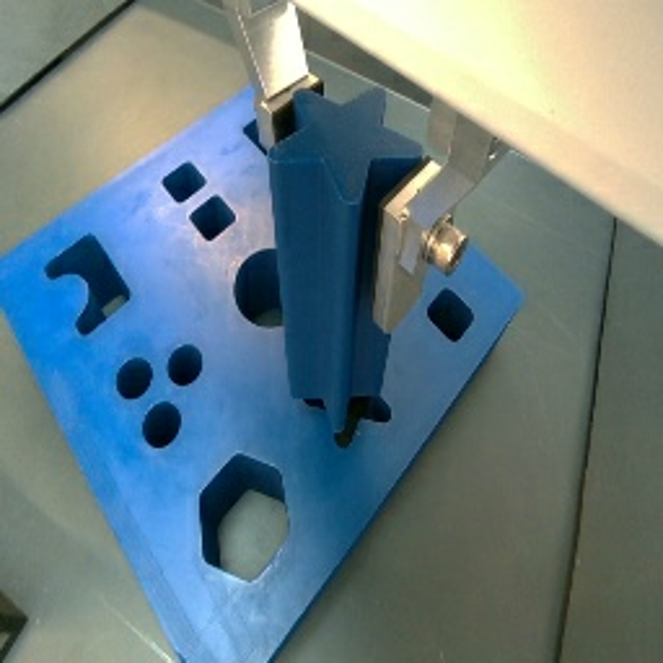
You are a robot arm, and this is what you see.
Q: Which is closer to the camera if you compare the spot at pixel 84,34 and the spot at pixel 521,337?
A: the spot at pixel 521,337
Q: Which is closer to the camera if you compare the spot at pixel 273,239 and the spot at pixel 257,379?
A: the spot at pixel 257,379
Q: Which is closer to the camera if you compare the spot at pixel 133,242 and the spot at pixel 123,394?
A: the spot at pixel 123,394
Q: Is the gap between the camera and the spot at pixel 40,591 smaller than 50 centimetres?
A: yes
